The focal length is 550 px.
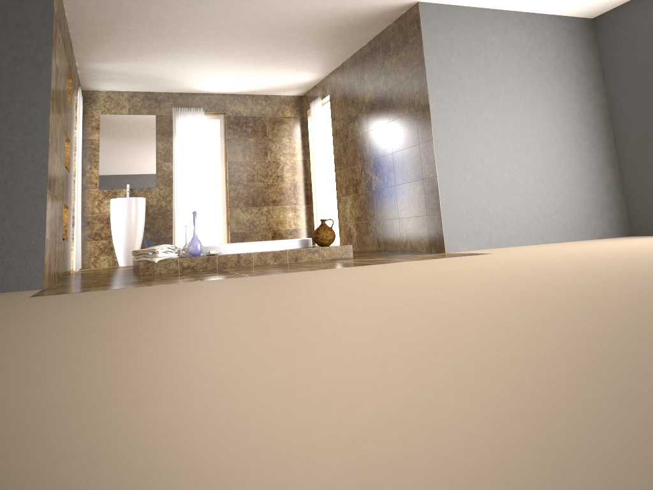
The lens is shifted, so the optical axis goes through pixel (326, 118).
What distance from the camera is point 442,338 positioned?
49.8 inches

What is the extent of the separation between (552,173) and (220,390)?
5431mm

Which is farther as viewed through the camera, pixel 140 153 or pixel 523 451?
pixel 140 153

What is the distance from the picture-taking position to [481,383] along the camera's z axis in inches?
35.1

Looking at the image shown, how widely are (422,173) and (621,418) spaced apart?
4.86 metres

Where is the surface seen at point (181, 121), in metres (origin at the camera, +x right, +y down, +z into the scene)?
(-2.19, 0.05, 8.32)

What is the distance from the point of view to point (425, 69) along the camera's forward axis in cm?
549

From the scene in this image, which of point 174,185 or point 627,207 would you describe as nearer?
point 627,207

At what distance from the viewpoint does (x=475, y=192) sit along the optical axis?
17.6 ft

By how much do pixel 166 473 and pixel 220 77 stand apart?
7337 millimetres

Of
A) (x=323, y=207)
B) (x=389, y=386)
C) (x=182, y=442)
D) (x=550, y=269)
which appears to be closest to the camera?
(x=182, y=442)

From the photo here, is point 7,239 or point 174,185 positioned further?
point 174,185

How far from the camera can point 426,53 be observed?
5.52 metres

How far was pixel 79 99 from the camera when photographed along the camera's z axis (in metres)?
6.88

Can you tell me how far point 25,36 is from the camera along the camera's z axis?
4.25 meters

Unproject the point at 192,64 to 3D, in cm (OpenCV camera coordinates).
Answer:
(-172, -70, 711)

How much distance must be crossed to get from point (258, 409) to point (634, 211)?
6.13 metres

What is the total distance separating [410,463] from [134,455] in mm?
341

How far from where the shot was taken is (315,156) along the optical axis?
27.3 feet

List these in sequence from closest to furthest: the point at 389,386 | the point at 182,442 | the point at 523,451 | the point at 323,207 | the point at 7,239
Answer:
the point at 523,451 → the point at 182,442 → the point at 389,386 → the point at 7,239 → the point at 323,207

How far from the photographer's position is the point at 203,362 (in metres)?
1.19

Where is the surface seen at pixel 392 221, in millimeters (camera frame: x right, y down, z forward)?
(731, 1145, 6101)

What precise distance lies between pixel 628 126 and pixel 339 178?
3.56 meters
